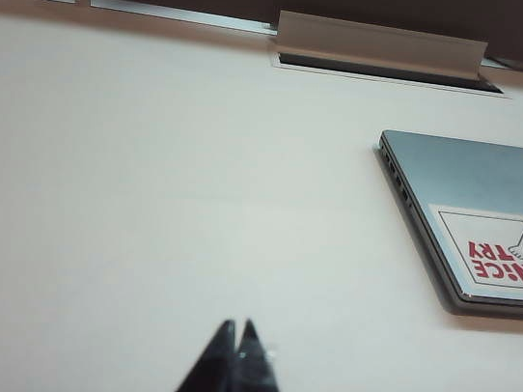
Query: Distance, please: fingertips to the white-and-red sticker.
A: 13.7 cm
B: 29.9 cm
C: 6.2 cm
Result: B
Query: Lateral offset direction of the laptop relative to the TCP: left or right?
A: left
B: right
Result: B
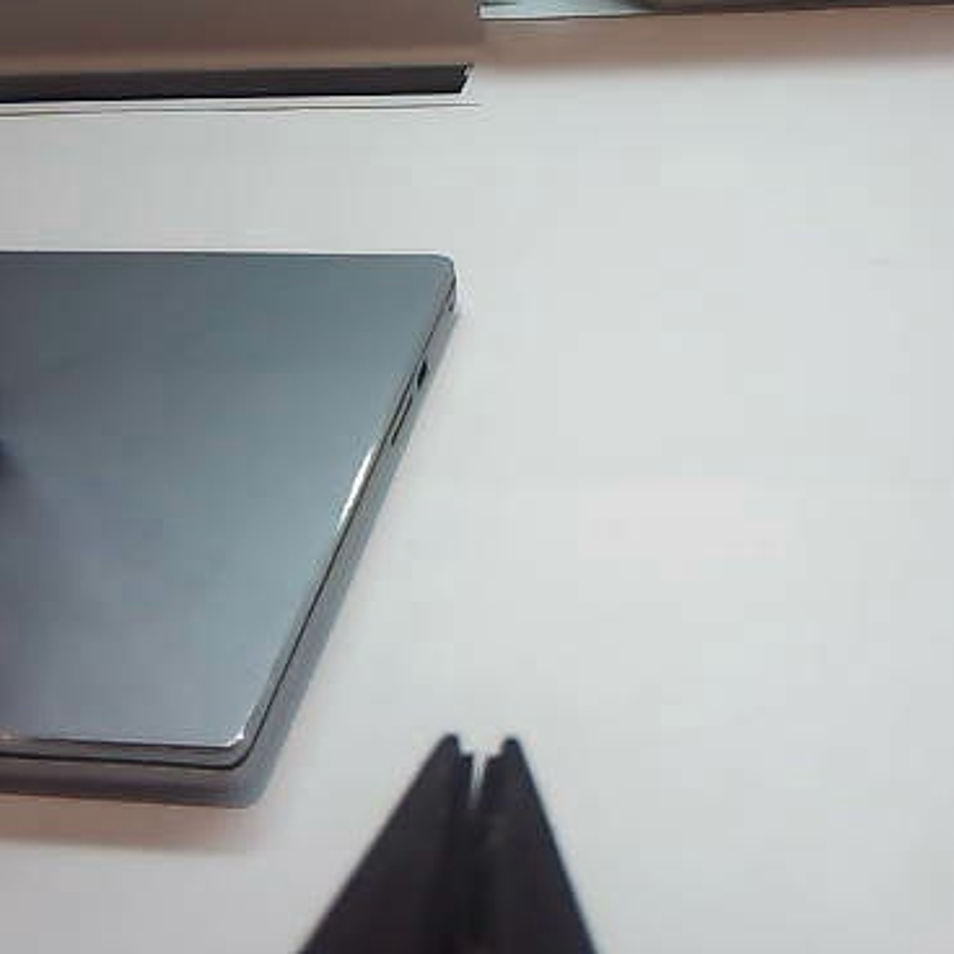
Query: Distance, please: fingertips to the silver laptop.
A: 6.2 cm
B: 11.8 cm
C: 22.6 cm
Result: C
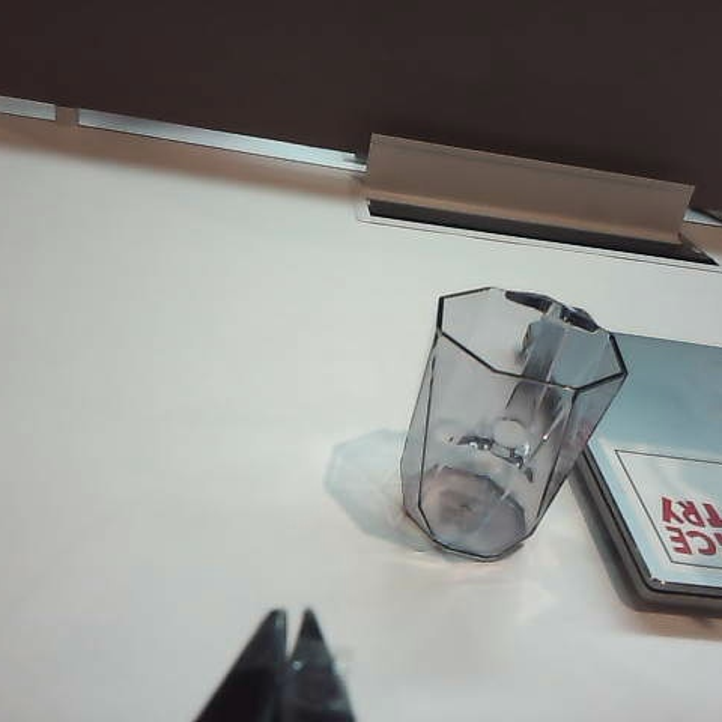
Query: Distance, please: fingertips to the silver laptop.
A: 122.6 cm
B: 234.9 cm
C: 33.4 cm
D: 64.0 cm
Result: C
